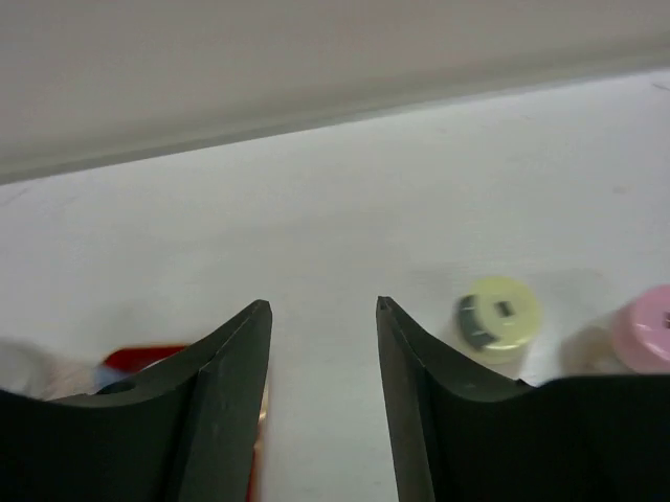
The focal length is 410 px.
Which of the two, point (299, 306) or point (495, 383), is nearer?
point (495, 383)

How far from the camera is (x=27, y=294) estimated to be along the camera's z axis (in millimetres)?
459

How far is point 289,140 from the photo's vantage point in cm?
48.4

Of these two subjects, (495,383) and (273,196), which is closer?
(495,383)

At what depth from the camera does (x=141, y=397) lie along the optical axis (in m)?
0.064

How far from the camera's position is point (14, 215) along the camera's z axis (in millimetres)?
527

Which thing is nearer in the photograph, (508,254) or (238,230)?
(508,254)

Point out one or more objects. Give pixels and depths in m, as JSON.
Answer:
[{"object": "yellow-capped bottle", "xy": [497, 312], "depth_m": 0.238}, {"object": "pink-capped bottle", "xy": [644, 326], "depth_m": 0.218}]

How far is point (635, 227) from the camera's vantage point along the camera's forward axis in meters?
0.352

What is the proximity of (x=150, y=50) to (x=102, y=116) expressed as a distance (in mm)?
136

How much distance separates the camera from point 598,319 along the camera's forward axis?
325 millimetres

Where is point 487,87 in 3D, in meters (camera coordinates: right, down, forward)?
(0.168, -0.187, 0.455)

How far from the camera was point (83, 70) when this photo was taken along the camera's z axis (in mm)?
440

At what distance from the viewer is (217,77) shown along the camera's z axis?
0.452 m

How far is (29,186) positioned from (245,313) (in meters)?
0.582

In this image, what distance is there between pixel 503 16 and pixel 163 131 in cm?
41.0

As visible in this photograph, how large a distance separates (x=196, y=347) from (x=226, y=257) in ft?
1.106

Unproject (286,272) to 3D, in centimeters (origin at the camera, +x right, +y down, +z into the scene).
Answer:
(-4.9, 1.7, 40.3)
